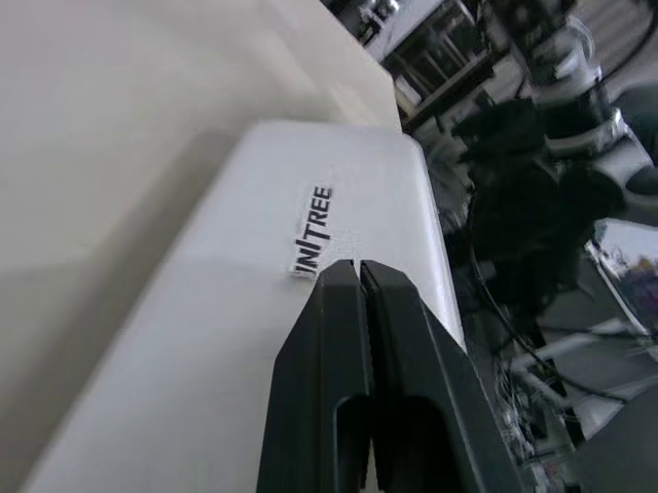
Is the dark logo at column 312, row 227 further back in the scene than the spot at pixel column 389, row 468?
yes
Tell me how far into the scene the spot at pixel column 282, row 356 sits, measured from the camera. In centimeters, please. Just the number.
6.7
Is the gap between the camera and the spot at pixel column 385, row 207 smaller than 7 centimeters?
no
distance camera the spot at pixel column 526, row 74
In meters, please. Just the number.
0.315
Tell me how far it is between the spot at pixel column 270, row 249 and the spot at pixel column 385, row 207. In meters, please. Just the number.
0.049
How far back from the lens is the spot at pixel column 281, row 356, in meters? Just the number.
0.067
